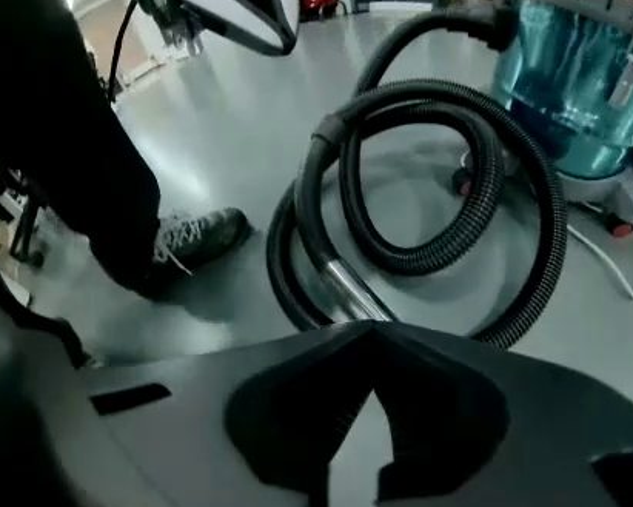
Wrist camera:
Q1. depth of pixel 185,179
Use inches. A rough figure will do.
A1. The distance from the camera to pixel 185,179 comes out to 24 in.

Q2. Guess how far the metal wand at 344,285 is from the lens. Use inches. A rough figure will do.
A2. The metal wand at 344,285 sits 11 in from the camera.

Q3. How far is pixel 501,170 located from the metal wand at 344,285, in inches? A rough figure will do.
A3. Pixel 501,170 and the metal wand at 344,285 are 9 in apart.

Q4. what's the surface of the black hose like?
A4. ribbed, with rings along it

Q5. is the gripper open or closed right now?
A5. it's hard to tell, since the jaw tips aren't clearly visible in this view.

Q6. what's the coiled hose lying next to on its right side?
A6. it's next to a see-through bluish container.

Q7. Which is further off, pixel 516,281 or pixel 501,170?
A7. Of pixel 516,281 and pixel 501,170, the one with the larger depth is pixel 516,281.

